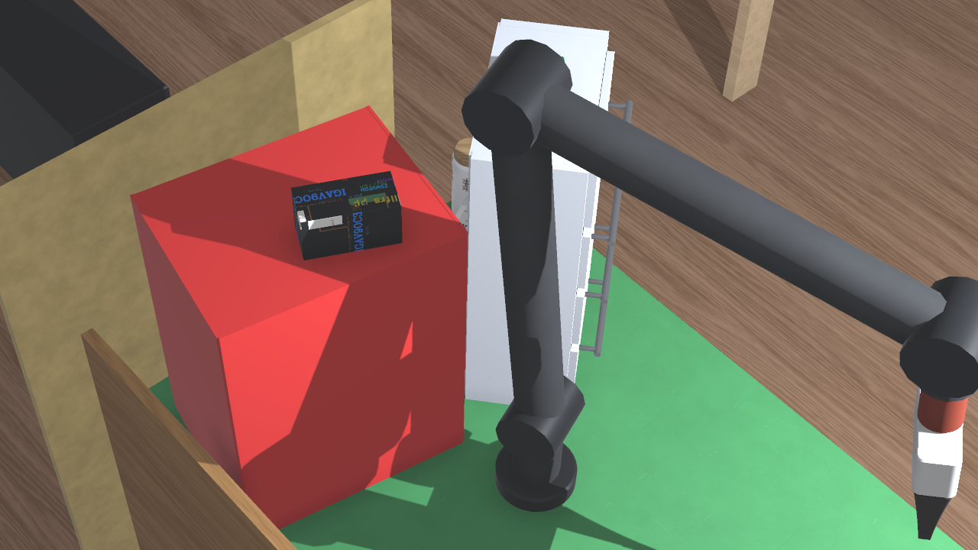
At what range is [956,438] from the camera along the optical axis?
6.054 feet

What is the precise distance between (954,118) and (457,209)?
6.940ft

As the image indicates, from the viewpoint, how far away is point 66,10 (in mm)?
3781

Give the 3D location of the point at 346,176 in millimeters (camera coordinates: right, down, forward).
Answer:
(-194, -134, 2132)

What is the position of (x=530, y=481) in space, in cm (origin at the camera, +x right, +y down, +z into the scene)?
(6.2, 30.8, 233.3)

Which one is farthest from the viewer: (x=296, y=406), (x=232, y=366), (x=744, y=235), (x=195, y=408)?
(x=195, y=408)

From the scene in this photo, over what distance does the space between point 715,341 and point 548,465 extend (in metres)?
1.555

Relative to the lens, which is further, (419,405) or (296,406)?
(419,405)

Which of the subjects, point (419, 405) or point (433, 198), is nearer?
point (433, 198)

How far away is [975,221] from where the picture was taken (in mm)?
4069

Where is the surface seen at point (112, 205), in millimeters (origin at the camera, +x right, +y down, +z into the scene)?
(-636, -118, 2644)

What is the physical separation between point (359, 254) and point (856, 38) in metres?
2.859

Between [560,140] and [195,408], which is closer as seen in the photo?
[560,140]

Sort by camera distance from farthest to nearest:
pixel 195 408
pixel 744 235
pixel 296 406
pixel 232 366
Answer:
pixel 195 408, pixel 296 406, pixel 232 366, pixel 744 235

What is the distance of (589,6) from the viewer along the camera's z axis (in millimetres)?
4599

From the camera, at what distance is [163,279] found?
2.116 meters

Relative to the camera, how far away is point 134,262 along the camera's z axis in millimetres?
2771

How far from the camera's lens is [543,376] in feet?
7.050

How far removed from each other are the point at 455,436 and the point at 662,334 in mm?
409

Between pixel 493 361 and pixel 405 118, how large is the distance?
1964mm

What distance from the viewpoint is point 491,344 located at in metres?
2.371

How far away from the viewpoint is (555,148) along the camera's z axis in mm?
1812

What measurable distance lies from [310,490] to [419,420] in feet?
0.621
